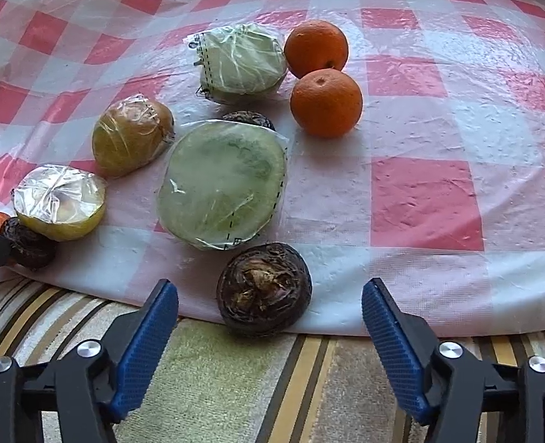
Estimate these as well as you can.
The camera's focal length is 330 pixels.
- is the surface at 116,363 closer than 15 centimeters to the camera
Write 1 for yes and 0 for no.
- 1
- the surface at 487,420 vs the surface at 47,132, which is further away
- the surface at 47,132
- Tell me the distance between the camera and the surface at 258,430.
- 9.5 centimeters
- Say the depth of the surface at 30,186.
- 15.7 centimeters
- Estimate the distance between the camera and the surface at 162,121.
- 20.1 centimeters
